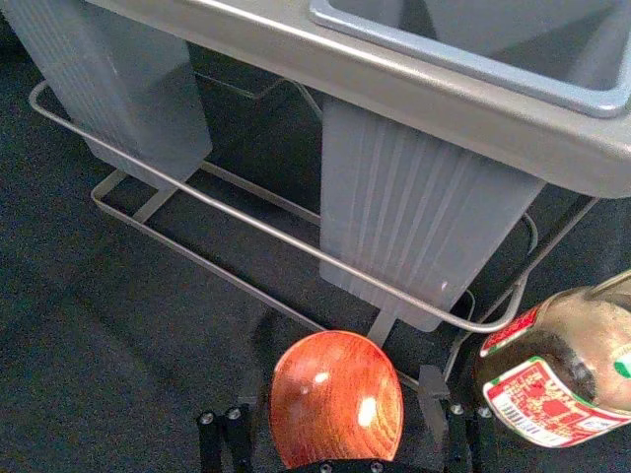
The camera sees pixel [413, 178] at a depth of eleven centimetres.
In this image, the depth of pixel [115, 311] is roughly twenty-two centimetres.
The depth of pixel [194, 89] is nineteen centimetres.
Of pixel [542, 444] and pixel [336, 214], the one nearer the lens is pixel [336, 214].
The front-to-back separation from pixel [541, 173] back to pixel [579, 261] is seventeen centimetres.
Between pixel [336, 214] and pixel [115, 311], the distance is fifteen centimetres.
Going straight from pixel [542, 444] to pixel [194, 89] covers twenty-three centimetres.
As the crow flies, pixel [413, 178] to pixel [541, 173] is three centimetres.
